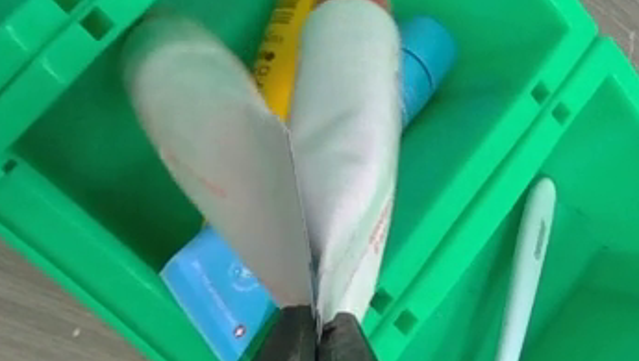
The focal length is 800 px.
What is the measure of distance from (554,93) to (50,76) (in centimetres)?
16.0

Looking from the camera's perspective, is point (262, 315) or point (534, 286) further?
point (534, 286)

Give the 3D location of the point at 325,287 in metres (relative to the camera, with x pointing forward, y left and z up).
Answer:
(0.134, -0.001, -0.018)

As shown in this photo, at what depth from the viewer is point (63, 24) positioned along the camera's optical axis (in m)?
0.204

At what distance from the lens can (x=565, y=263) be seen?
1.195 ft

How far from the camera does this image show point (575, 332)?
0.345 m

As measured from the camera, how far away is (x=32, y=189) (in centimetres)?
23.1

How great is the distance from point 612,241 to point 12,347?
25.7 cm

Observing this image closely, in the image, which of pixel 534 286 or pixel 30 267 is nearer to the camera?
pixel 30 267

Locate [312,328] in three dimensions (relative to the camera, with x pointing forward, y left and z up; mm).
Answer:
(128, 1, -24)

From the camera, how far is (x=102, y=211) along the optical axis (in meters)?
0.283

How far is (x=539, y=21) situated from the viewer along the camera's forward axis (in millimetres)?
277

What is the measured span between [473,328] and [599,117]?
106mm

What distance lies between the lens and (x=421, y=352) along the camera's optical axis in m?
0.334

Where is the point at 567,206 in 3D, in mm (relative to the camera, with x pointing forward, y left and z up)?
(365, -114, -12)

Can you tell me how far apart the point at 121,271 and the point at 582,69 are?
0.538 feet

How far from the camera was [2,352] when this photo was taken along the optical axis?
26.8cm

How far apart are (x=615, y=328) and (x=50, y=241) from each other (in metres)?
0.229

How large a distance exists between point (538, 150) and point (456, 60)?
0.218 feet

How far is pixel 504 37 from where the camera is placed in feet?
0.969
